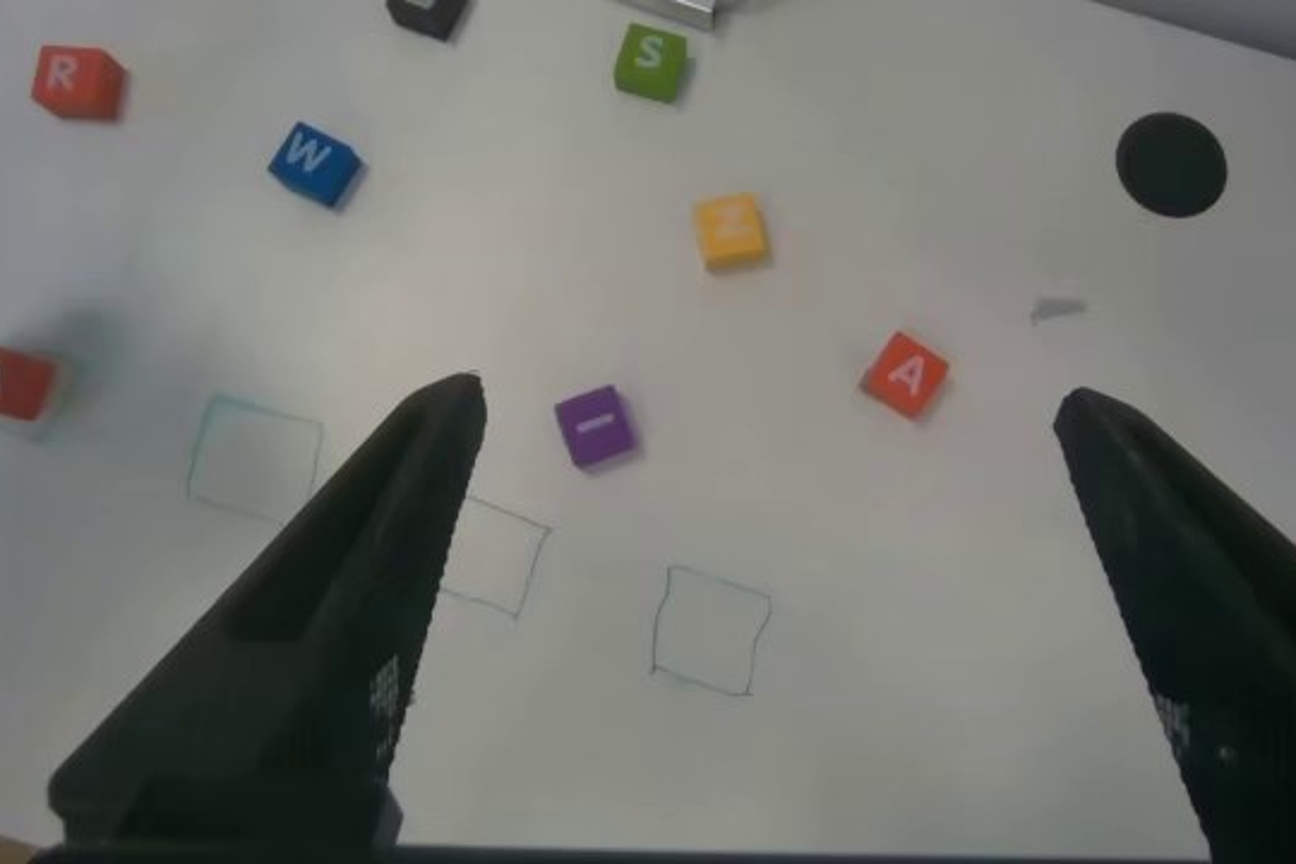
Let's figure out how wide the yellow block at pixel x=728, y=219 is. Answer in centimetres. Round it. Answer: Somewhere near 3 centimetres.
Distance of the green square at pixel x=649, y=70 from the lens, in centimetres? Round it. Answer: I'd estimate 39 centimetres.
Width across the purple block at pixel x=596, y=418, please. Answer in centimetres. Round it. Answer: Just about 3 centimetres.
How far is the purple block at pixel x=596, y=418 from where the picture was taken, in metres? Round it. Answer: Roughly 0.36 metres.
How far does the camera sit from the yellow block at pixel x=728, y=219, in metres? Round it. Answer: Approximately 0.38 metres.
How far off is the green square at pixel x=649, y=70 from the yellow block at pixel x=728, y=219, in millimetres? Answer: Just about 88 millimetres.
